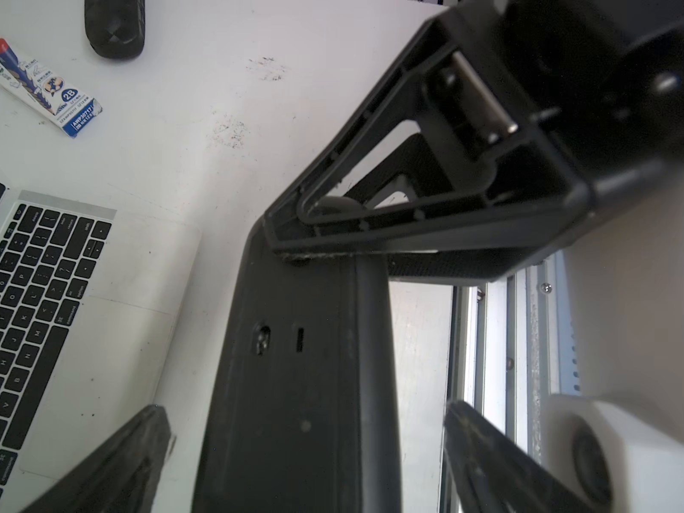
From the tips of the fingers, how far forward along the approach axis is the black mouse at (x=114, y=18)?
34.9cm
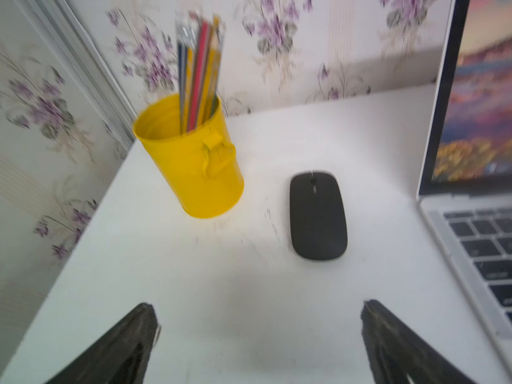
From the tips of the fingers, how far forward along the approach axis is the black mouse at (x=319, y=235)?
10.9cm
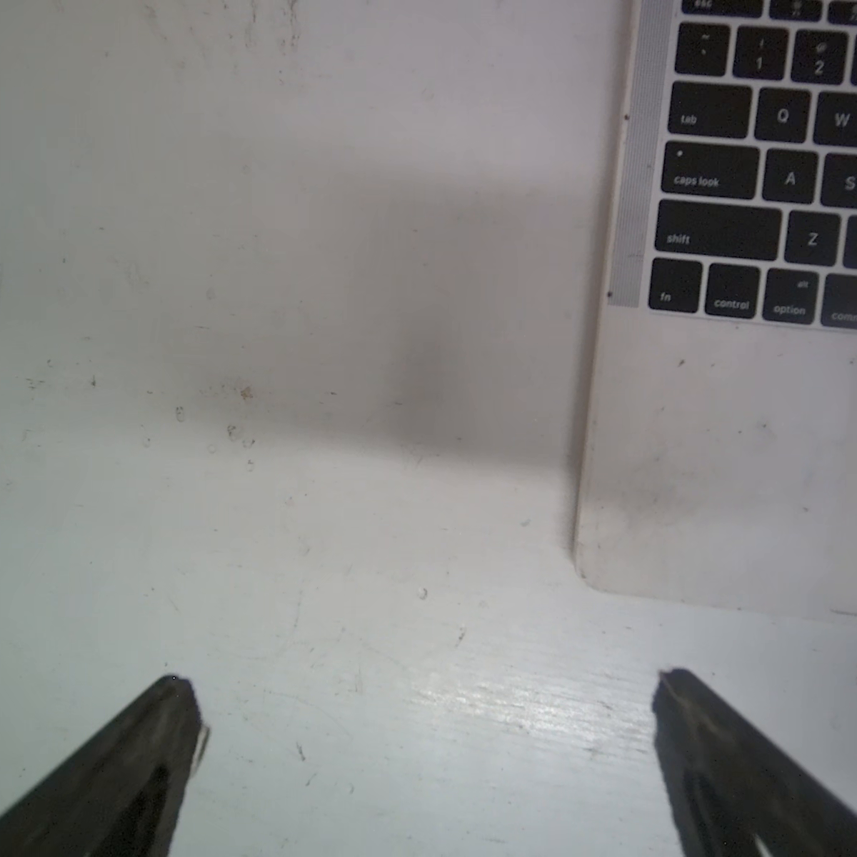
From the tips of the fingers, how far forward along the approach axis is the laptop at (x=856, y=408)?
8.3cm
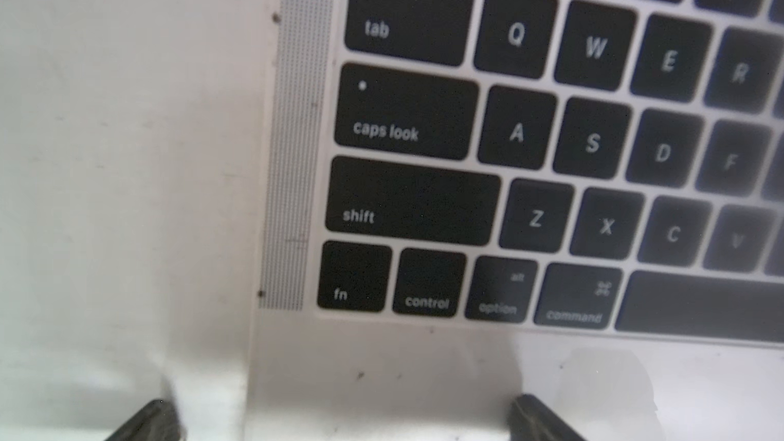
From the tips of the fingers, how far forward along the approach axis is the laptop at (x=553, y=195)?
1.5cm
